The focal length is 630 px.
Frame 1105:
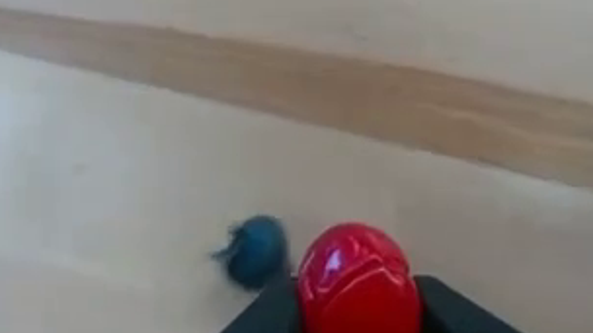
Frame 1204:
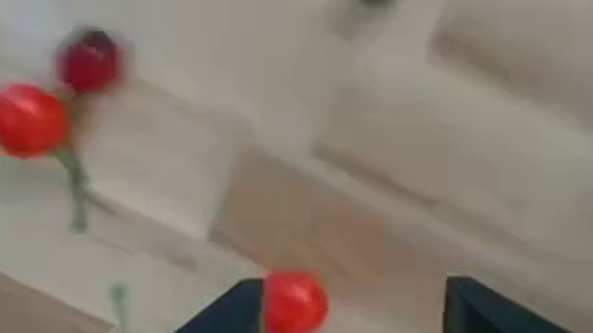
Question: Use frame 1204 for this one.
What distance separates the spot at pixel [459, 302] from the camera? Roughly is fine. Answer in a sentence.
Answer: Along the camera's viewing axis, the spot at pixel [459, 302] is 4 in out.

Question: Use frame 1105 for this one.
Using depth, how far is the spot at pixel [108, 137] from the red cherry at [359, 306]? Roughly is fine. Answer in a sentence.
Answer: In the real scene, the spot at pixel [108, 137] and the red cherry at [359, 306] are separated by 3 in, point to point.

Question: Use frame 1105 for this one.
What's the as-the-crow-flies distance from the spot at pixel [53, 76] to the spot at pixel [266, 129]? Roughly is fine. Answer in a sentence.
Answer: The direct distance between the spot at pixel [53, 76] and the spot at pixel [266, 129] works out to 2 in.

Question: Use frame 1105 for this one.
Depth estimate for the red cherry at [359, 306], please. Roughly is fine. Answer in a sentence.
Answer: Along the camera's viewing axis, the red cherry at [359, 306] is 4 in out.

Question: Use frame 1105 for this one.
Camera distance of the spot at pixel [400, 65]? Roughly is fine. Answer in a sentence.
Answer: Measured from the camera, the spot at pixel [400, 65] is 5 in away.

